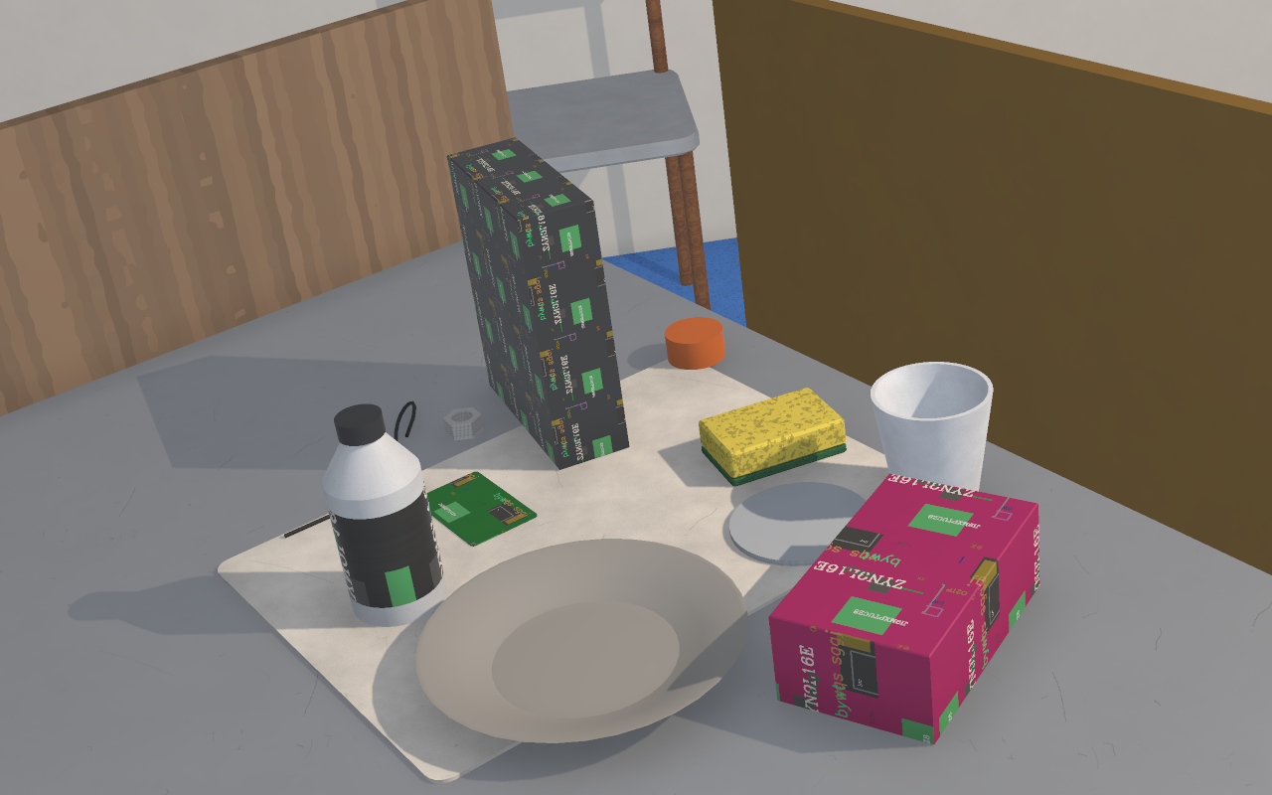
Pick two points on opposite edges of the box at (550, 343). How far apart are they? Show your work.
Actual size ~ 24.8 cm
Opposite edges: (512, 138), (573, 464)
Apparent size = sqrt((573 - 512)**2 + (464 - 138)**2) = 332 px
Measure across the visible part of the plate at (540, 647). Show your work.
Actual size ~ 20.0 cm
Opposite edges: (417, 670), (746, 610)
Apparent size = sqrt((746 - 417)**2 + (670 - 610)**2) = 334 px
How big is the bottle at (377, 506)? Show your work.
Actual size ~ 14.6 cm
Opposite edges: (355, 406), (404, 624)
Apparent size = sqrt((404 - 355)**2 + (624 - 406)**2) = 223 px
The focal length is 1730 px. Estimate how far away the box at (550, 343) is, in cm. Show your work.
Depth = focal length * actual size / apparent size = 1730 * 24.8 / 332 = 129.2 cm
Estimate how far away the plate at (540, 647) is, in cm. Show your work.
Depth = focal length * actual size / apparent size = 1730 * 20.0 / 334 = 103.6 cm
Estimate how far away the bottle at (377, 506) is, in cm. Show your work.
Depth = focal length * actual size / apparent size = 1730 * 14.6 / 223 = 113.3 cm
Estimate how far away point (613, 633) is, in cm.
106.4
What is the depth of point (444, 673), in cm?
103.0
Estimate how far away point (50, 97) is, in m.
3.493
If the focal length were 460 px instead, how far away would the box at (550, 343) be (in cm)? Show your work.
Depth = focal length * actual size / apparent size = 460 * 24.8 / 332 = 34.4 cm
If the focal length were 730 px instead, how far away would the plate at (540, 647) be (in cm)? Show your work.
Depth = focal length * actual size / apparent size = 730 * 20.0 / 334 = 43.7 cm
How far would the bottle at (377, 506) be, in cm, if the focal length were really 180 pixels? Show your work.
Depth = focal length * actual size / apparent size = 180 * 14.6 / 223 = 11.8 cm
